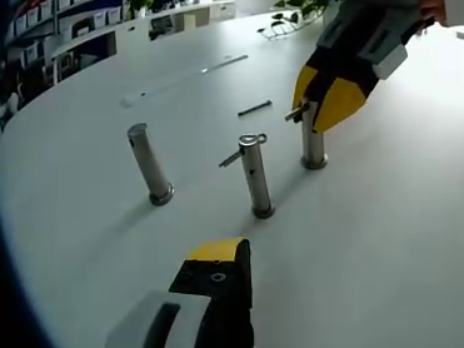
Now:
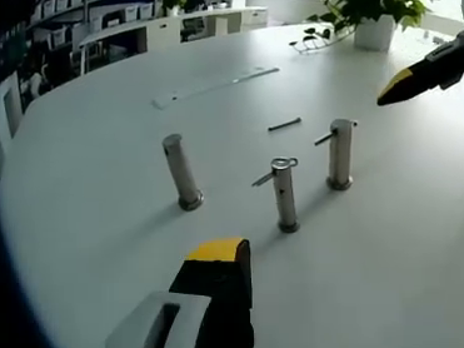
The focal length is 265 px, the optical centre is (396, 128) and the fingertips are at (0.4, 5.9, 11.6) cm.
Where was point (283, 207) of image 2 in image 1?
[255, 189]
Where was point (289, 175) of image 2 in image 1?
[258, 154]
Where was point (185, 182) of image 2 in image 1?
[154, 175]
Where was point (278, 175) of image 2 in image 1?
[246, 154]
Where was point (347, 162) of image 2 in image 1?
[320, 140]
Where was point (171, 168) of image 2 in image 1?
[138, 160]
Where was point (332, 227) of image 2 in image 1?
[309, 208]
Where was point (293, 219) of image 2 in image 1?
[267, 203]
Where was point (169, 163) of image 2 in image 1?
[136, 155]
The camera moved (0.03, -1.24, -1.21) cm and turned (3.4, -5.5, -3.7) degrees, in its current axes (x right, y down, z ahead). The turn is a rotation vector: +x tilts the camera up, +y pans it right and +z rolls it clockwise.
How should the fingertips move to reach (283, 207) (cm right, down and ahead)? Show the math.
Same point in image 1: (255, 189)
Lens distortion: too large to triangulate
Depth by eye ≈ 17.7 cm
Right of the camera ≈ -8.3 cm
Down from the camera ≈ 5.8 cm
Offset = (right, down, depth) − fingertips = (-8.3, 5.8, 17.7) − (0.4, 5.9, 11.6) = (-8.7, -0.1, 6.1) cm
Between the fingers? no
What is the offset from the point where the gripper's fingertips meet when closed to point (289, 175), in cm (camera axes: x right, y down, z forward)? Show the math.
Same point in image 1: (258, 154)
Lens distortion: too large to triangulate
Depth by eye ≈ 16.8 cm
Right of the camera ≈ -7.2 cm
Down from the camera ≈ 3.2 cm
Offset = (right, down, depth) − fingertips = (-7.2, 3.2, 16.8) − (0.4, 5.9, 11.6) = (-7.6, -2.7, 5.2) cm
Between the fingers? no
